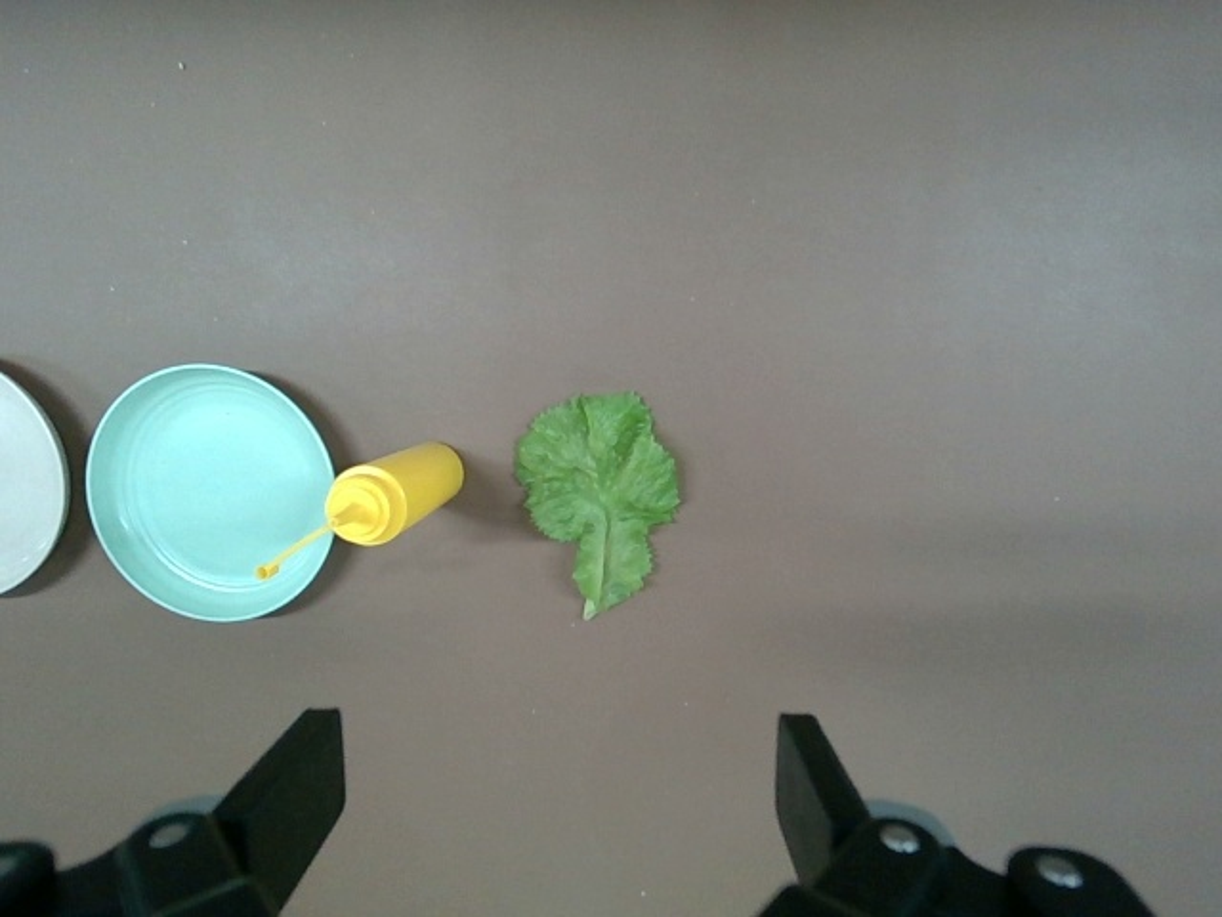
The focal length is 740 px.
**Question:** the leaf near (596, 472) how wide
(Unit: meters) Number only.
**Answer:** 0.110

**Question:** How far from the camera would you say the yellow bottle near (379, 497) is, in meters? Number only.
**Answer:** 0.420

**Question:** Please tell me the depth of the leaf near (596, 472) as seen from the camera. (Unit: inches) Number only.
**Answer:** 21.4

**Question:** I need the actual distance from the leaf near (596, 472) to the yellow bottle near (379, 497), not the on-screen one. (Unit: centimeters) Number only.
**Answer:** 17.4

